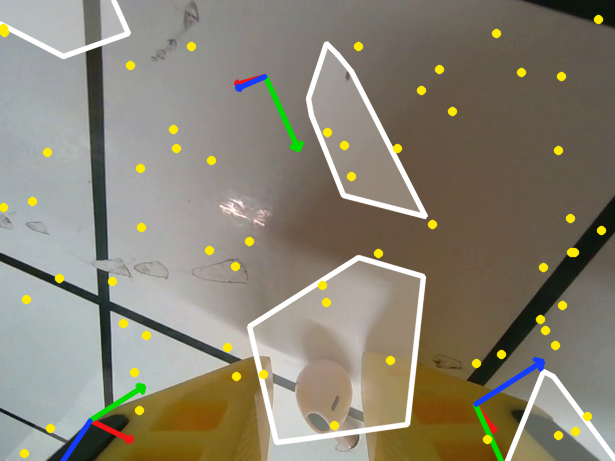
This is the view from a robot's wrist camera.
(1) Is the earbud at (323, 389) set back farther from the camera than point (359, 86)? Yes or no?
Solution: Yes.
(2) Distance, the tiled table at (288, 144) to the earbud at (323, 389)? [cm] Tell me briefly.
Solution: ~5.7 cm
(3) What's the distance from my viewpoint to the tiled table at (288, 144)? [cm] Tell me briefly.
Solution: 7.3 cm.
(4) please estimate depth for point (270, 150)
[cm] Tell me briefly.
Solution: Estimated at 7.4 cm.
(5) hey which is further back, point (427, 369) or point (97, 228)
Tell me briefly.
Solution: Point (97, 228), I'd say.
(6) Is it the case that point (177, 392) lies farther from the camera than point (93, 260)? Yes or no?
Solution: No.
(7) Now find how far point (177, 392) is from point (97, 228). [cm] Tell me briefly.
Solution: About 5.1 cm apart.
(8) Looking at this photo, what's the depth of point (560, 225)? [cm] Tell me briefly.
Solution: Roughly 6.5 cm.
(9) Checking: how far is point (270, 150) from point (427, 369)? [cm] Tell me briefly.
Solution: Roughly 5.5 cm.
